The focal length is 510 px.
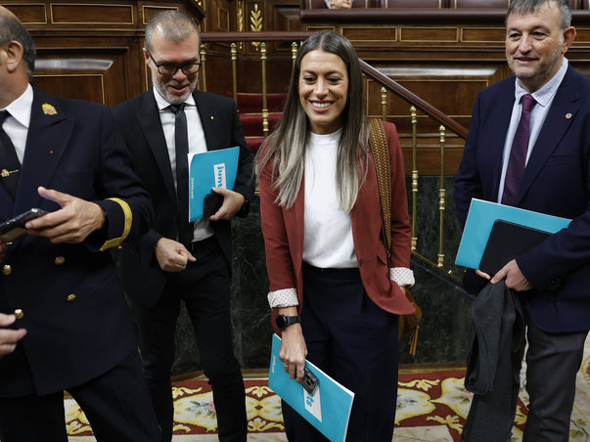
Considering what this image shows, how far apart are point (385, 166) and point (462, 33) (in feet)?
9.54

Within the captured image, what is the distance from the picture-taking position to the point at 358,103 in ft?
4.74

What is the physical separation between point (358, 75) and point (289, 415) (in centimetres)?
107

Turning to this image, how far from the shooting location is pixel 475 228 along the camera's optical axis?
5.62 ft

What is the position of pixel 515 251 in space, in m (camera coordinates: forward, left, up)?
(1.66, -0.71, -0.10)

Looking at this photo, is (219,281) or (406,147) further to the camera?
(406,147)

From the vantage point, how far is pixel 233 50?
291 centimetres

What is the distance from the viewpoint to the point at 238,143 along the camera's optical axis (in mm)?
1986

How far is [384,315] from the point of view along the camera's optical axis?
59.9 inches

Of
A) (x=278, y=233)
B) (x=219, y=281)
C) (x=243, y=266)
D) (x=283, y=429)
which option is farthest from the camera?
(x=243, y=266)

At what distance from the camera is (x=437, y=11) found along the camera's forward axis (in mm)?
3888

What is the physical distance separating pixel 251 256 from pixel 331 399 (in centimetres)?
166

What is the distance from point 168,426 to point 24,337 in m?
1.01

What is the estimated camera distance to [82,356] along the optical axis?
1.33 meters

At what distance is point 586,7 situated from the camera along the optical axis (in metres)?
5.13

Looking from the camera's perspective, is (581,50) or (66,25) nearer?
(66,25)

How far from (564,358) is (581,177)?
587 millimetres

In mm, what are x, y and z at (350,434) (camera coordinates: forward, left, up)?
(1564, -169, -644)

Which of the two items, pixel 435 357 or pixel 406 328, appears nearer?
pixel 406 328

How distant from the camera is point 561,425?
1.71 metres

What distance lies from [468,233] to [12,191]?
1.37m

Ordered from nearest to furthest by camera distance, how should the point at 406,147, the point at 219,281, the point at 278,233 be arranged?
1. the point at 278,233
2. the point at 219,281
3. the point at 406,147

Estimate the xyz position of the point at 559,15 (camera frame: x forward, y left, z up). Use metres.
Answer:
(1.52, -0.80, 0.62)
